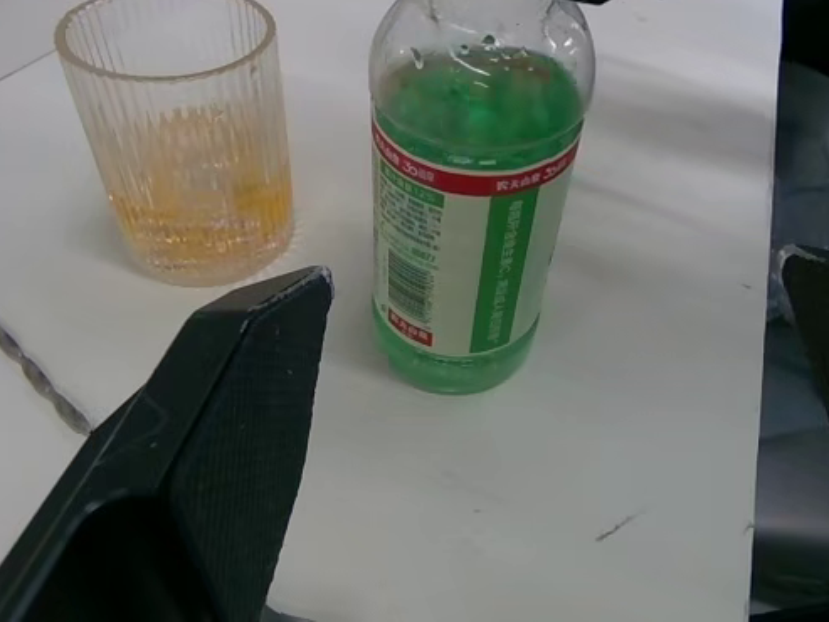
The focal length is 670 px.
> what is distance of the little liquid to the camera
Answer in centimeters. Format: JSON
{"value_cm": 24.1}
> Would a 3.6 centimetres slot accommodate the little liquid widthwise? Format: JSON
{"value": false}
